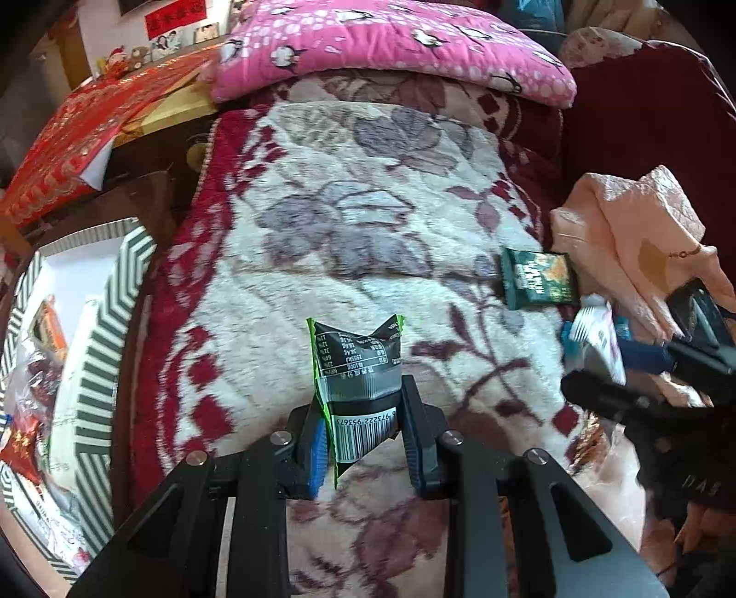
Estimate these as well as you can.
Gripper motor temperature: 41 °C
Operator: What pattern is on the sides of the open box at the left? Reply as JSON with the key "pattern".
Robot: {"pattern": "stripes"}
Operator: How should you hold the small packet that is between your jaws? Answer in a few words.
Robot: Gently, without crushing it
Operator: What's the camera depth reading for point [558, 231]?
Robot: Roughly 0.247 meters
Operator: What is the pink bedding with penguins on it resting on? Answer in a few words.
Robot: The floral blanket
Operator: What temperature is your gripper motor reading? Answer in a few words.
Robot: 41 °C
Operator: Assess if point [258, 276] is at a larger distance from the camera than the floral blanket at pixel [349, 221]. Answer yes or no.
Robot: No
